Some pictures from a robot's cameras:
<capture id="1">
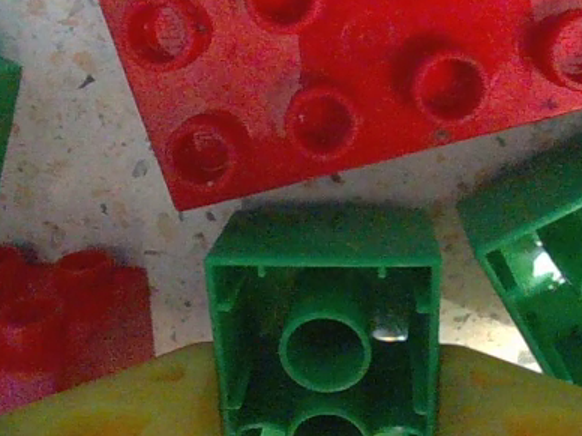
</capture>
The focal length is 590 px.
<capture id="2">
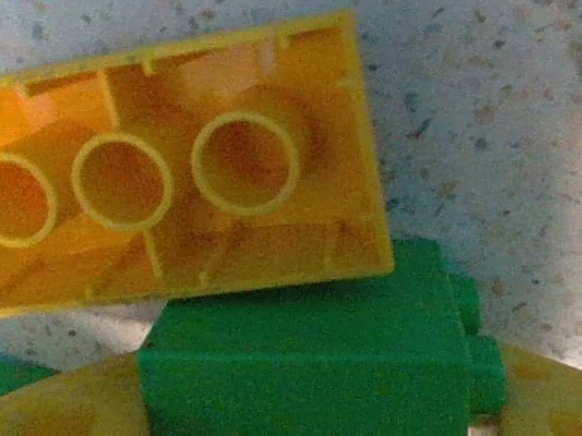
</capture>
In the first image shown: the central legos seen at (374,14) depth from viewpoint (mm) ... 69
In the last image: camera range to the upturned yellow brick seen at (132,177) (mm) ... 81
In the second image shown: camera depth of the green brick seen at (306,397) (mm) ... 71
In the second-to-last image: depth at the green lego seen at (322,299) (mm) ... 83
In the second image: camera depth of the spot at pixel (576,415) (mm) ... 70
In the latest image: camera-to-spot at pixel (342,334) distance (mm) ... 73
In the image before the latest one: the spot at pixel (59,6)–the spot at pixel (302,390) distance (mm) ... 71
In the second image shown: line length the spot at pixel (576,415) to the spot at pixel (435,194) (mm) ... 36
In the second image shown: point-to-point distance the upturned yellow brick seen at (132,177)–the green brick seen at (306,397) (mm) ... 37
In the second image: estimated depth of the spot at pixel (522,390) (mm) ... 75
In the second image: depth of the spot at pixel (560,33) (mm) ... 79
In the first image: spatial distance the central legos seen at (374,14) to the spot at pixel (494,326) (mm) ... 61
